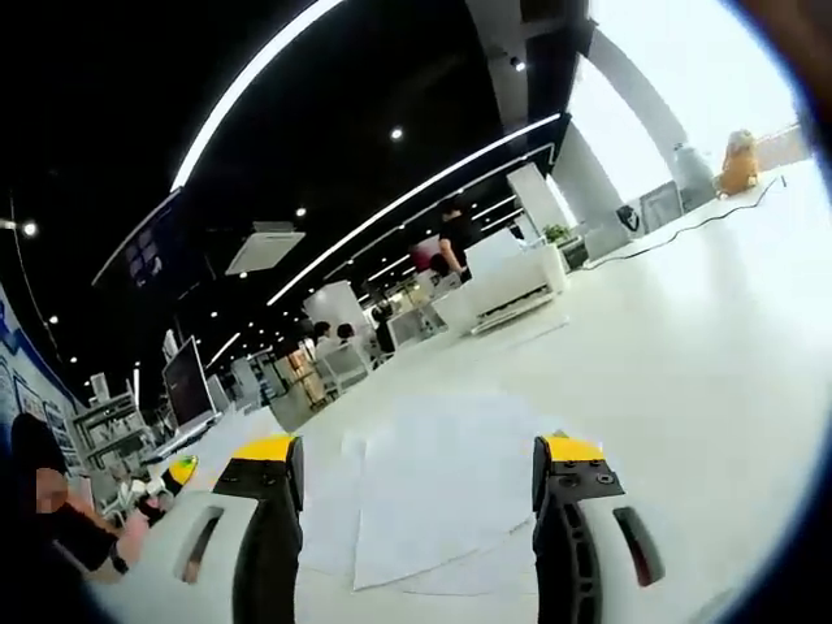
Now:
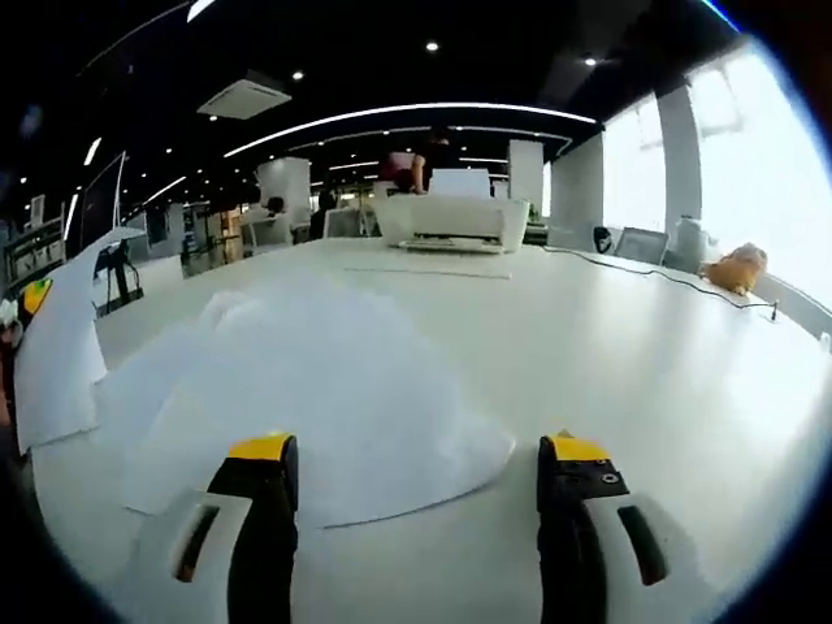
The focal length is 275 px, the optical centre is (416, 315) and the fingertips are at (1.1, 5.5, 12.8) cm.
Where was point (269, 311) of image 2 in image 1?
[398, 433]
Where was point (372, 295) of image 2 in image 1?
[475, 388]
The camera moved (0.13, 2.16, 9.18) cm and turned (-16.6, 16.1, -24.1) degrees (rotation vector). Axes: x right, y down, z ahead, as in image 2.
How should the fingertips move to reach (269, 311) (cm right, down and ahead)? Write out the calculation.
Same point in image 1: (398, 433)
Lens distortion: too large to triangulate
Depth ≈ 28.9 cm
Right of the camera ≈ -17.2 cm
Down from the camera ≈ -0.5 cm
From the fingertips = (right, down, depth) - fingertips = (-17.2, -0.5, 28.9) - (1.1, 5.5, 12.8) = (-18.3, -6.0, 16.1) cm
Between the fingers? no
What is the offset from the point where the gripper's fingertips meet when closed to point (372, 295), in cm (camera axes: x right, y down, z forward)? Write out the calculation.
Same point in image 1: (475, 388)
Lens distortion: too large to triangulate
Depth ≈ 34.0 cm
Right of the camera ≈ -5.6 cm
Down from the camera ≈ -2.5 cm
From the fingertips = (right, down, depth) - fingertips = (-5.6, -2.5, 34.0) - (1.1, 5.5, 12.8) = (-6.7, -8.0, 21.2) cm
Between the fingers? no
